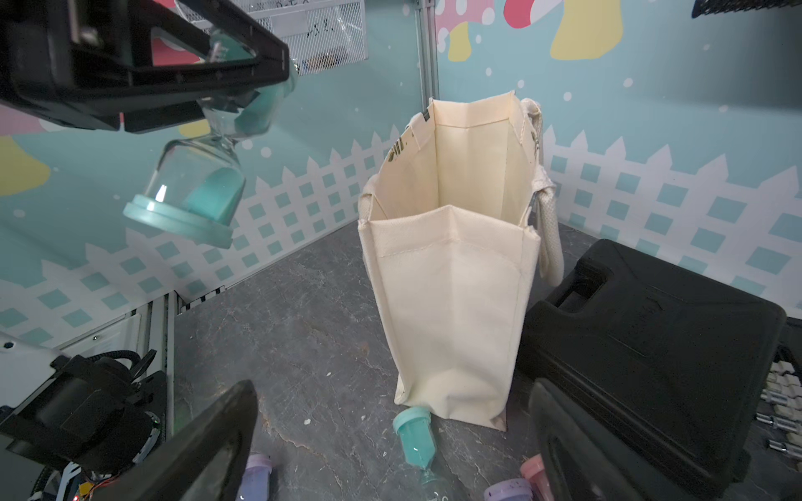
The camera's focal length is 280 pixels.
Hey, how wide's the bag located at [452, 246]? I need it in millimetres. about 165 millimetres
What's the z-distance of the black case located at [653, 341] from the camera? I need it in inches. about 11.8 inches
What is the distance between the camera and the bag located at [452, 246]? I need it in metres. about 0.214 metres
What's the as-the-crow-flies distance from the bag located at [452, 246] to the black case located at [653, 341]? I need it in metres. about 0.265 metres
